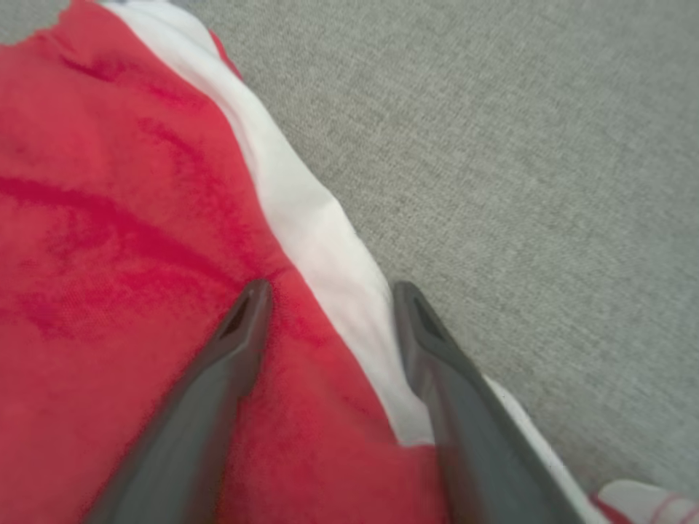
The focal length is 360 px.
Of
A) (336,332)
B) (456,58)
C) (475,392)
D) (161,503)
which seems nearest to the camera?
(161,503)

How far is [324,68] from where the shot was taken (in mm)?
114

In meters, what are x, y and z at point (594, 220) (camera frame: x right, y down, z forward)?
(0.073, -0.012, 0.112)

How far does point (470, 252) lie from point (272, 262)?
0.06 metres

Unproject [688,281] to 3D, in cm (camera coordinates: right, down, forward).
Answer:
(10.0, 0.6, 11.1)

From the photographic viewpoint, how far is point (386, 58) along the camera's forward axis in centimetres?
11.7

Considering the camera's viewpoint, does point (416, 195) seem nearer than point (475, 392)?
No

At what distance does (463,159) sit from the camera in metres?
0.11

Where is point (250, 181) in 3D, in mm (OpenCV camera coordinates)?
(-28, -23, 99)

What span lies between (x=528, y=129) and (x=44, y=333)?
0.15 metres

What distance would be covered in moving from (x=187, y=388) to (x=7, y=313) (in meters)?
0.06

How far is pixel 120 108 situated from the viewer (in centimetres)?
9.5

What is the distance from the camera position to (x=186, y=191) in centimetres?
9.8

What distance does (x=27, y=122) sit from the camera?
0.300 ft

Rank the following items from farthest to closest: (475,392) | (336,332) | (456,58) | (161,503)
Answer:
(456,58) > (336,332) > (475,392) > (161,503)

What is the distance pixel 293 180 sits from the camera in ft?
0.33

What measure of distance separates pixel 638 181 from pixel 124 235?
6.10 inches

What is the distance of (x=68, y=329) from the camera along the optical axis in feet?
0.29

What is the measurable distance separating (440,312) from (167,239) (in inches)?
3.11

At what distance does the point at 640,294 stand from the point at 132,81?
16.1 centimetres

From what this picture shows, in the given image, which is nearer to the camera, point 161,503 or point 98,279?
point 161,503

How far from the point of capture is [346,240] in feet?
0.33

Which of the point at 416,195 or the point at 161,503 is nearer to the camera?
the point at 161,503
